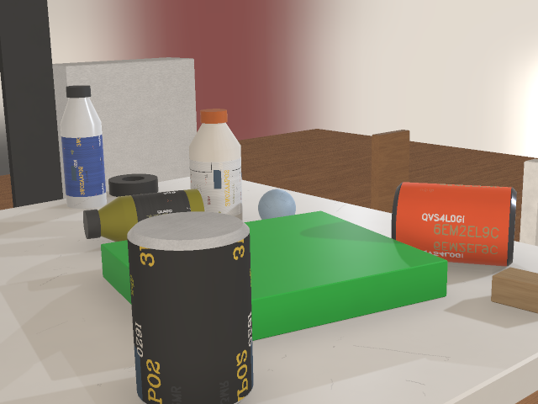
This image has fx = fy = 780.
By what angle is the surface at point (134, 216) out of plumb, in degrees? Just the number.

21

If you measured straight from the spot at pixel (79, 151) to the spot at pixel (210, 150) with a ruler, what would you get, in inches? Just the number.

8

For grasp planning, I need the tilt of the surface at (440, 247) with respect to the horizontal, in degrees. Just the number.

67

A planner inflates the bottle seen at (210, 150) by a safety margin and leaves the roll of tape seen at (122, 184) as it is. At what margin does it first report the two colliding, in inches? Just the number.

6

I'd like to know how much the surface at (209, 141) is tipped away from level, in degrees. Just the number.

58

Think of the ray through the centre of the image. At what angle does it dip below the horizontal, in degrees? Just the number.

13

